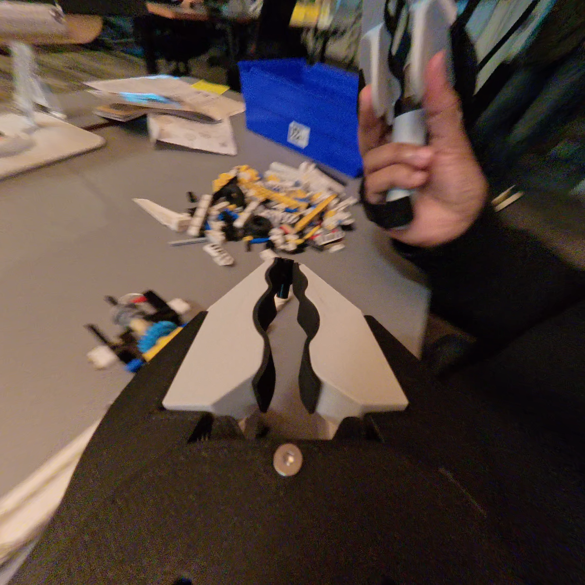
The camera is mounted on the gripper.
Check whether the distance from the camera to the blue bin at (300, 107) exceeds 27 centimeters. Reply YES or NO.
YES

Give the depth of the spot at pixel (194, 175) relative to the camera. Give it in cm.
Looks like 37.2 centimeters.

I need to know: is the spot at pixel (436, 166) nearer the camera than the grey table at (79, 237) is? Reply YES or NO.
YES

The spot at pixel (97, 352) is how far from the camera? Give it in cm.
It's roughly 15.3 centimeters from the lens.

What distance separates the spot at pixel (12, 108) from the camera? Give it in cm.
About 41.5 centimeters from the camera.

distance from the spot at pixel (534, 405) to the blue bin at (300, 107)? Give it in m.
They're about 0.494 meters apart.

